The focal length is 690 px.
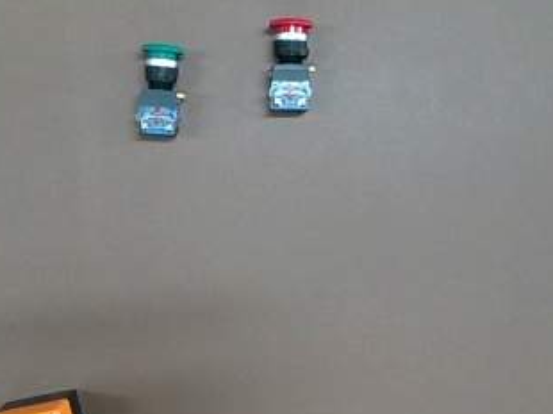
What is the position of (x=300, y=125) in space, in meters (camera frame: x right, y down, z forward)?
(0.021, -0.073, 0.642)

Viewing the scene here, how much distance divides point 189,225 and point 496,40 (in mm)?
324

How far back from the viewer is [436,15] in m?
0.642

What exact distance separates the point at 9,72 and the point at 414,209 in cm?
39.1

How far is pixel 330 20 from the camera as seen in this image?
639 mm

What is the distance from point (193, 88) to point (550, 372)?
430mm

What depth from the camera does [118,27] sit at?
63.0cm

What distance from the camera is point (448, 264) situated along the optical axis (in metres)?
0.653

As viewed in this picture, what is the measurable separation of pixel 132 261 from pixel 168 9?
0.230 metres

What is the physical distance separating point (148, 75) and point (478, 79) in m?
0.296

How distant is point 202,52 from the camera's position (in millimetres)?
635

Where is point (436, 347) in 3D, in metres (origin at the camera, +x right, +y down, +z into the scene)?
(0.151, 0.134, 0.656)

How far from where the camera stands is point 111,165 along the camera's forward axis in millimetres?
635

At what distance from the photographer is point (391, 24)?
641 mm

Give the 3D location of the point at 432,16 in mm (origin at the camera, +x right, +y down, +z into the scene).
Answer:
(138, -168, 642)

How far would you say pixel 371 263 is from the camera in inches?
25.59

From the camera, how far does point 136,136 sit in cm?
63.5

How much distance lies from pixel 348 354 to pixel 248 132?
0.748ft
